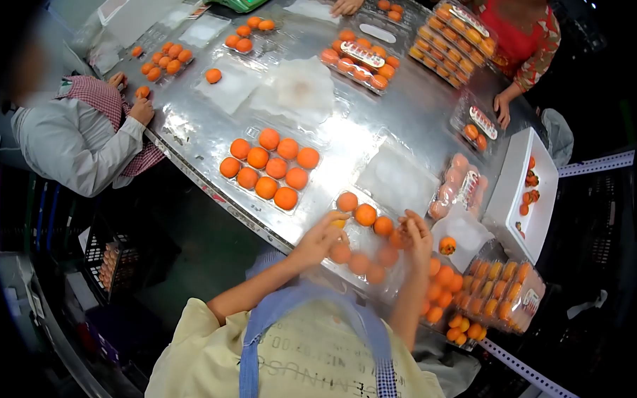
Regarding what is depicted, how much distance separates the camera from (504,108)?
54.4 centimetres

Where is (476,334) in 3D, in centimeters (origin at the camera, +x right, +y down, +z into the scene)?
(50.2, 43.8, 44.9)

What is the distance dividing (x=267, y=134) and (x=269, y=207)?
0.174 metres

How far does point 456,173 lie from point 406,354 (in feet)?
1.534

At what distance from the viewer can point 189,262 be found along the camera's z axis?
4.004ft

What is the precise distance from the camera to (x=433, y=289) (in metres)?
0.486

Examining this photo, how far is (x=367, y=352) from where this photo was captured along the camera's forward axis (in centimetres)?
22.0

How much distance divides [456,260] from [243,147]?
0.637 metres

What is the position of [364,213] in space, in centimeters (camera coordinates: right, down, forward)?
(10.7, 3.4, 49.3)

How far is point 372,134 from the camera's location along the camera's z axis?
1.809 feet

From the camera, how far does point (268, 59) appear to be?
0.541m

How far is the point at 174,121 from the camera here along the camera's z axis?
52.0 centimetres

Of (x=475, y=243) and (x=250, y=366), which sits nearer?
(x=250, y=366)

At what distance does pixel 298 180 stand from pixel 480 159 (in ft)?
1.955

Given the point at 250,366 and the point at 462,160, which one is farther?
the point at 462,160

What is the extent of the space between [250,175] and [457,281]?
0.611 m

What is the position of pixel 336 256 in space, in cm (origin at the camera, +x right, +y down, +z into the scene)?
(4.3, 13.4, 49.3)

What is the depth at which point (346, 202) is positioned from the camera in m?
0.505

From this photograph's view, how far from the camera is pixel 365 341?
0.802 feet

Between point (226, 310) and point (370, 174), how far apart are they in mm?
441
